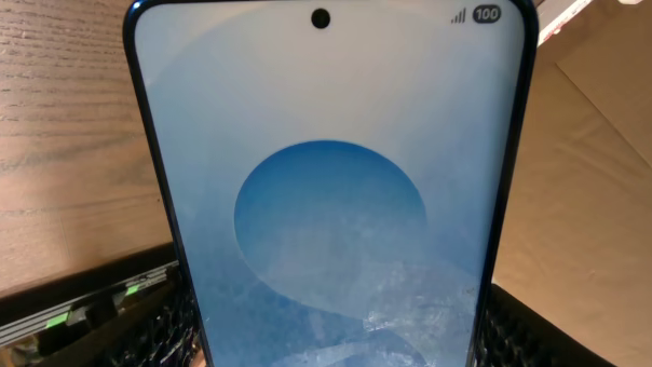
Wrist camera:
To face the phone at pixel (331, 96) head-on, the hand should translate 0 centimeters left and 6 centimeters up.
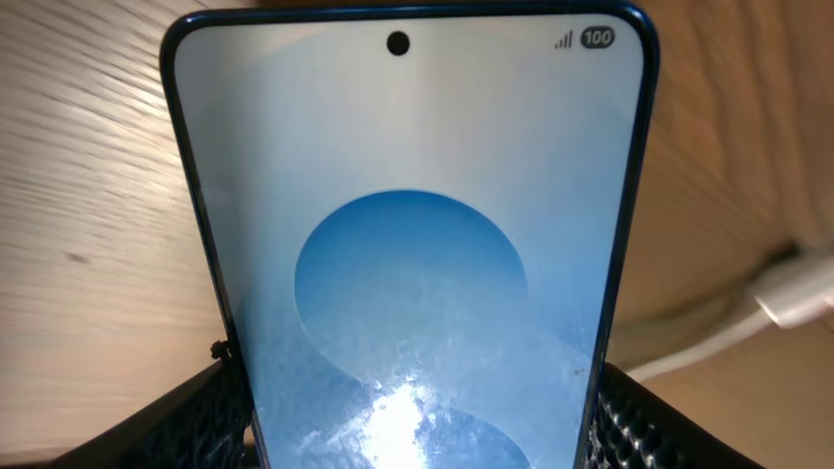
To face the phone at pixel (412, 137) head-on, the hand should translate 0 centimeters left and 6 centimeters up.
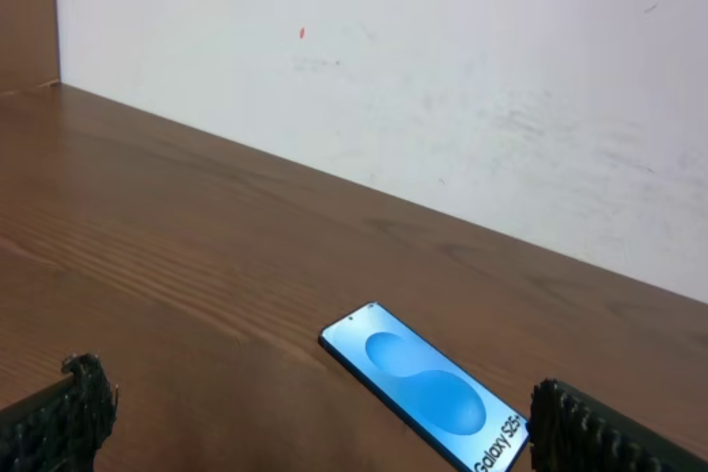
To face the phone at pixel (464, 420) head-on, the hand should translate 10 centimeters right and 17 centimeters down.
